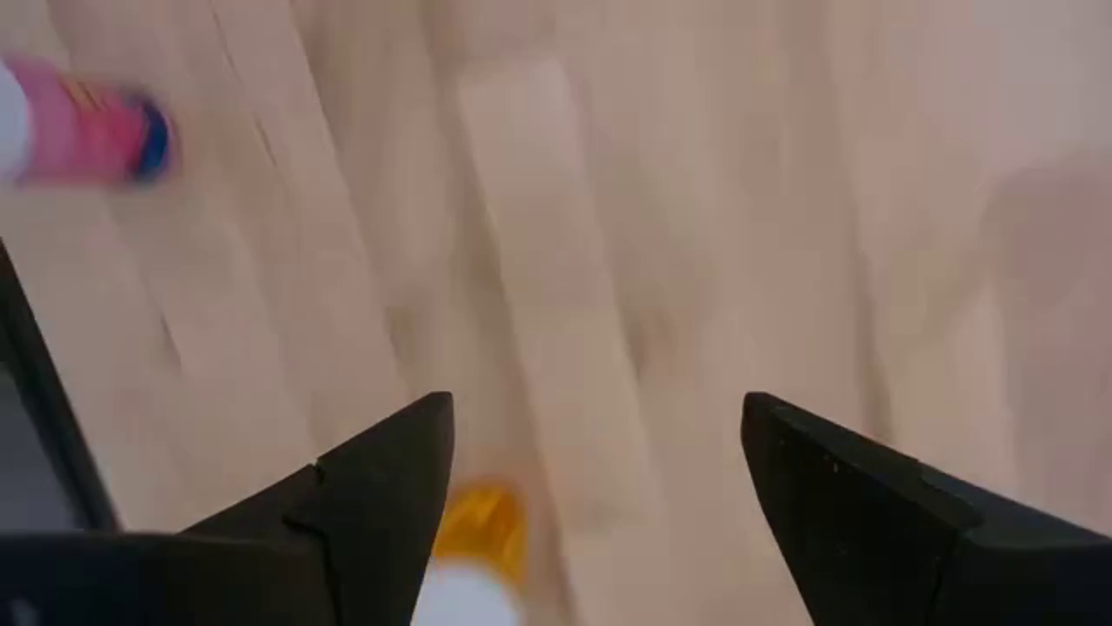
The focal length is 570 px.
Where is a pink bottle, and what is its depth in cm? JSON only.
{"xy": [87, 129], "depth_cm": 17.8}
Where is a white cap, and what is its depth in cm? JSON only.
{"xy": [464, 599], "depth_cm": 16.9}
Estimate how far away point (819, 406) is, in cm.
21.8
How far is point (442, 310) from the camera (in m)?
0.22
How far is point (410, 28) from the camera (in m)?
0.20
